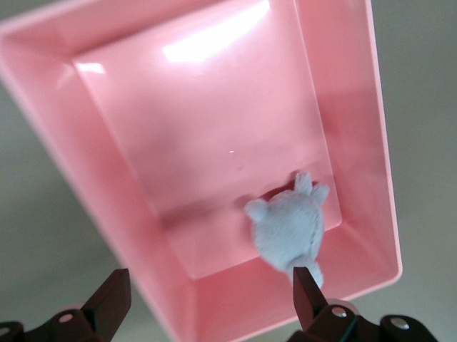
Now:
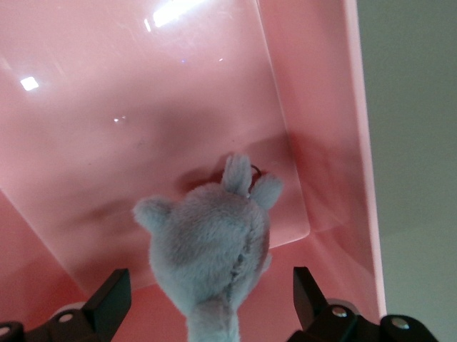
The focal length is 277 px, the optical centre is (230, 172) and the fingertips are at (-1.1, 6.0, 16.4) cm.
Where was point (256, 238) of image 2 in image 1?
[320, 221]
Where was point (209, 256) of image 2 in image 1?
[297, 232]
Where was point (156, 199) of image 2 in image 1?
[259, 201]
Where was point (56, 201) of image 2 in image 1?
[182, 208]
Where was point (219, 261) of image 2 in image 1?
[303, 235]
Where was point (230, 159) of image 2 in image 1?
[299, 175]
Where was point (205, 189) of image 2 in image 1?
[286, 193]
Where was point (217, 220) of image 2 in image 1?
[299, 211]
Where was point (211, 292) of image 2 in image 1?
[300, 252]
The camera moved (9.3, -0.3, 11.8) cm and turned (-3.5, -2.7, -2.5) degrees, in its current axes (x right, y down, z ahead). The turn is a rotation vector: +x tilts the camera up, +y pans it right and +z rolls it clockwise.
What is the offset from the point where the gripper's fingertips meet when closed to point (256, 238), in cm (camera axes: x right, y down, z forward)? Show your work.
Same point in image 1: (320, 221)
Lens distortion: small
Corrected for the turn = (320, 221) rotated by (3.5, 2.7, 2.5) degrees = (332, 209)
Shift in x = 332 - 256 = 76 px
Pixels from centre = 332 - 230 = 102 px
Depth = (focal length * move right - pixels from centre * move ahead) / shift = (277 * 9.3 - 102 * 11.8) / 76 = (2576.1 - 1203.6) / 76 = 1372.5 / 76 = 18.1 cm
Right of the camera = (x - centre x) * depth / focal length = (256 - 230) * 18.1 / 277 = 1.7 cm
Down from the camera = (y - centre y) * depth / focal length = (238 - 172) * 18.1 / 277 = 4.3 cm
From the fingertips = (right, down, depth) - fingertips = (1.7, 4.3, 18.1) - (-1.1, 6.0, 16.4) = (2.8, -1.7, 1.7) cm
Between the fingers? no
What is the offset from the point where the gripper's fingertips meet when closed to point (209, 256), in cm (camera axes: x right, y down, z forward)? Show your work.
Same point in image 1: (297, 232)
Lens distortion: small
Corrected for the turn = (297, 232) rotated by (3.5, 2.7, 2.5) degrees = (308, 218)
Shift in x = 308 - 209 = 99 px
Pixels from centre = 308 - 230 = 78 px
Depth = (focal length * move right - pixels from centre * move ahead) / shift = (277 * 9.3 - 78 * 11.8) / 99 = (2576.1 - 920.4) / 99 = 1655.7 / 99 = 16.7 cm
Right of the camera = (x - centre x) * depth / focal length = (209 - 230) * 16.7 / 277 = -1.3 cm
Down from the camera = (y - centre y) * depth / focal length = (256 - 172) * 16.7 / 277 = 5.1 cm
From the fingertips = (right, down, depth) - fingertips = (-1.3, 5.1, 16.7) - (-1.1, 6.0, 16.4) = (-0.2, -0.9, 0.3) cm
Between the fingers? maybe
